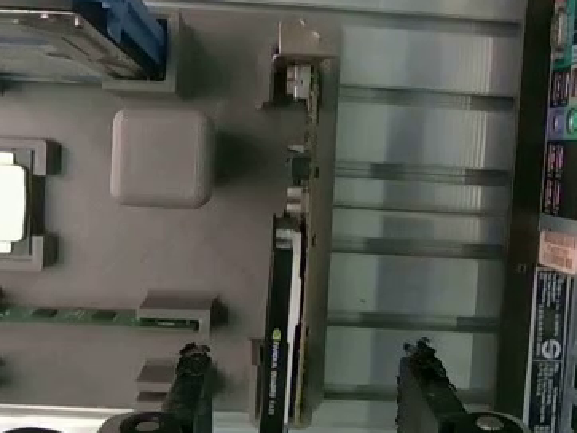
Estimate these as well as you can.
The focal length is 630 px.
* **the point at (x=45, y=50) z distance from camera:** 21.6 centimeters.
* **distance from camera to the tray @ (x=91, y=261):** 32.3 centimeters.
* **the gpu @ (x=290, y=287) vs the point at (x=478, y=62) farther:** The point at (x=478, y=62).
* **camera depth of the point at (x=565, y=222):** 29.6 centimeters.
